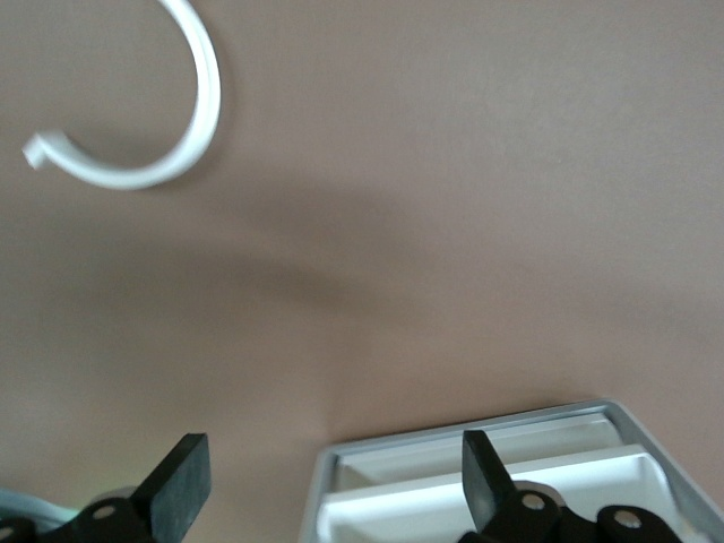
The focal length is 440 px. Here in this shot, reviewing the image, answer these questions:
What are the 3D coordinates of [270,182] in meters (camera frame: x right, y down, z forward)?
(-0.078, -0.077, 0.360)

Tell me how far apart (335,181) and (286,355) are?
0.167 m

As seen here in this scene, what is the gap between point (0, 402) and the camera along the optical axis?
0.445m

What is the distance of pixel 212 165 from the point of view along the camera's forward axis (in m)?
0.359

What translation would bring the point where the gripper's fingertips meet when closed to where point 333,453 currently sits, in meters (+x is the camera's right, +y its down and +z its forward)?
(-0.021, 0.107, 0.255)

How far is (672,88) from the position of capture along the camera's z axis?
0.321 metres

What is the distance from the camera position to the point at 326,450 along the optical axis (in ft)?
1.390

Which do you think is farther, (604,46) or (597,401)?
(597,401)

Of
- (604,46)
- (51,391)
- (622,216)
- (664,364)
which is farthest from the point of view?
(51,391)

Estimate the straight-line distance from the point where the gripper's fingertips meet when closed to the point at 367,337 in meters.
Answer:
0.234

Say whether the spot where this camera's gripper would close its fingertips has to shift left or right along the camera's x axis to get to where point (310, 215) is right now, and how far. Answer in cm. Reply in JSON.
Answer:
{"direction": "left", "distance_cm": 3.6}

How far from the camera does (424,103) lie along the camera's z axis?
33.5 cm

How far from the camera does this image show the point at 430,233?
1.198ft

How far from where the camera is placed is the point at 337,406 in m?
0.422

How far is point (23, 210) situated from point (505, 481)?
44.3cm

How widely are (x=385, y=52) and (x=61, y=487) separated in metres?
0.548

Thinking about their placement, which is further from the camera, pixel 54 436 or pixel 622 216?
pixel 54 436

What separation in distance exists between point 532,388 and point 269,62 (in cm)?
35.7

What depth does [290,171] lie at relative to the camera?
1.170 feet

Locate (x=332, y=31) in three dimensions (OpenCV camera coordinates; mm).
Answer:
(-25, -182, 324)

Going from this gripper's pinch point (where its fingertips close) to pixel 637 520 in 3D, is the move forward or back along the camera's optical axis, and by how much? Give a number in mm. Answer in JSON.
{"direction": "back", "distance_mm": 71}

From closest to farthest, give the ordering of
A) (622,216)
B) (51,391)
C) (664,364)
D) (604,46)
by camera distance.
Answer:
1. (604,46)
2. (622,216)
3. (664,364)
4. (51,391)

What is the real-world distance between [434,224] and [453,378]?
14.5 centimetres

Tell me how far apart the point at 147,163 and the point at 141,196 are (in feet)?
0.094

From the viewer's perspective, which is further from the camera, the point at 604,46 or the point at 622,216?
the point at 622,216

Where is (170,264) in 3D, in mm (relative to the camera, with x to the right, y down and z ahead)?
(-173, -11, 388)

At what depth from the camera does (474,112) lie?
0.335m
